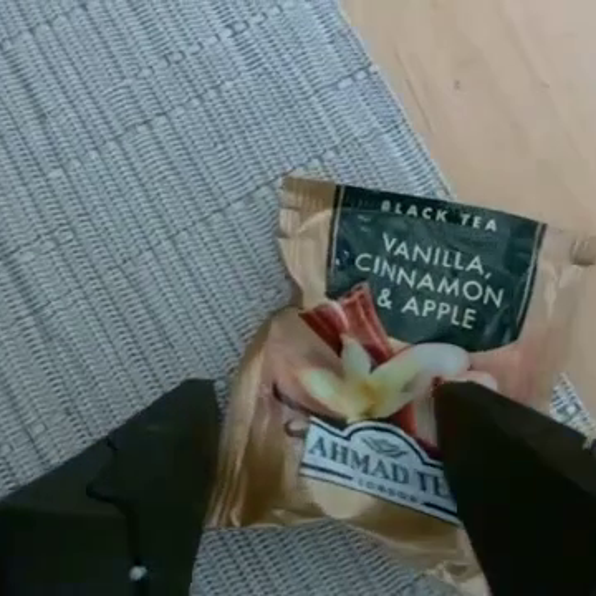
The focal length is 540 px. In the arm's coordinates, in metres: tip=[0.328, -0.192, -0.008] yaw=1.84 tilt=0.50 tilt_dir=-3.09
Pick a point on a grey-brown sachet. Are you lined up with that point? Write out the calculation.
Grey-brown sachet: pixel (411, 389)
Going straight down, the gripper lands at: (326, 392)
Error right in the picture: about 0.013 m
Error up in the picture: about 0.001 m
Picture right, in the arm's axes = (cos(yaw), sin(yaw)) = (cos(1.84), sin(1.84)) = (-0.266, 0.964)
Picture up, in the arm's axes = (-sin(yaw), cos(yaw)) = (-0.964, -0.266)
Move = error right * picture right + error up * picture up = 0.013 * (-0.266, 0.964) + 0.001 * (-0.964, -0.266) = (-0.004, 0.012) m
New position = tip + move = (0.328, -0.192) + (-0.004, 0.012) = (0.324, -0.180) m
Distance to move = sqrt((-0.004)^2 + 0.012^2) = 0.013 m
Lined up (within 0.02 m)? 0.013 < 0.02, so yes
